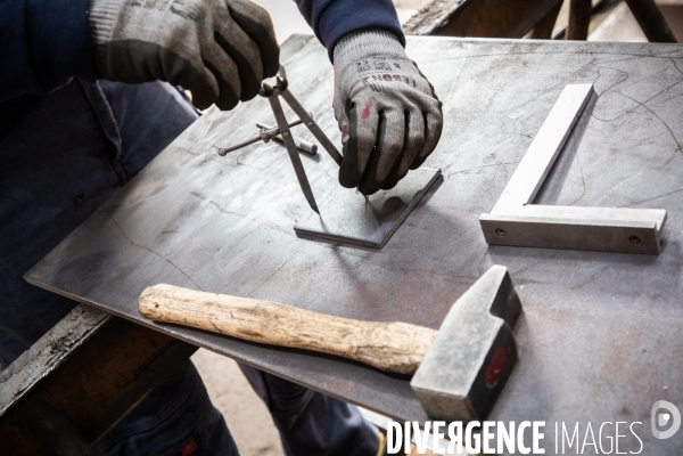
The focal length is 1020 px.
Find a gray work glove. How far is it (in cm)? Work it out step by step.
Pixel: (381, 111)
Edge pixels: (373, 30), (389, 187)
Size in the image = sqrt((389 - 373)^2 + (187 - 30)^2) = 158 px
Real size: about 15.7 cm
Depth = focal length * real size / size in the image = 1020 * 15.7 / 158 = 101.4 cm
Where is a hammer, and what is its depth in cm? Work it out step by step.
Pixel: (387, 347)
Edge pixels: (138, 306), (513, 357)
Size in the image = sqrt((513 - 138)^2 + (357 - 306)^2) = 378 px
Real size: about 31.2 cm
Depth = focal length * real size / size in the image = 1020 * 31.2 / 378 = 84.2 cm
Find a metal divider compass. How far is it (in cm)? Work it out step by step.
Pixel: (287, 132)
Edge pixels: (264, 82), (319, 213)
Size in the image = sqrt((319 - 264)^2 + (213 - 82)^2) = 142 px
Real size: about 14.3 cm
Depth = focal length * real size / size in the image = 1020 * 14.3 / 142 = 102.7 cm
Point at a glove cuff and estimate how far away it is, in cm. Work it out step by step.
Pixel: (367, 46)
Edge pixels: (335, 50), (400, 41)
Size in the image = sqrt((400 - 335)^2 + (50 - 41)^2) = 66 px
Real size: about 7.1 cm
Depth = focal length * real size / size in the image = 1020 * 7.1 / 66 = 109.7 cm
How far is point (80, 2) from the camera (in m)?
1.02
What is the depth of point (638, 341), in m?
0.81
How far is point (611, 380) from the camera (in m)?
0.80
